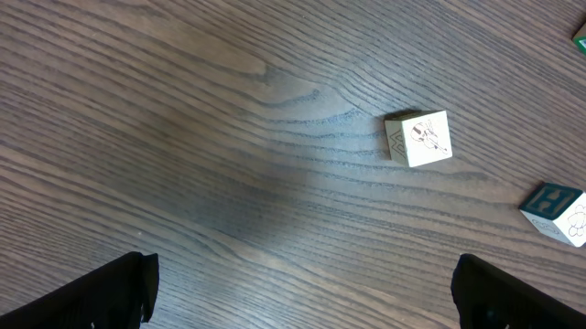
Relative to where the jaws point in the wrist view, the cube @ 417,132 is 0.3 inches up.
The axial distance from the jaws to the cube @ 417,132 is 4.2 inches.
The sideways correction needed to align the end effector with the cube @ 417,132 is 3.1 inches to the right.
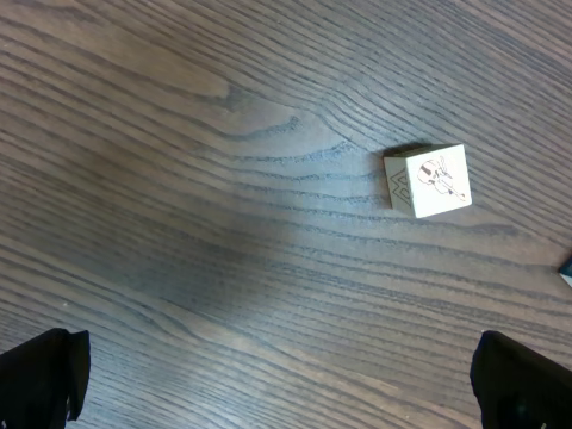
Relative to where the jaws point in the wrist view, the cube @ 427,172 is 0.3 inches up.
The axial distance from the jaws to the cube @ 427,172 is 4.2 inches.
The sideways correction needed to align the end effector with the cube @ 427,172 is 3.1 inches to the right.
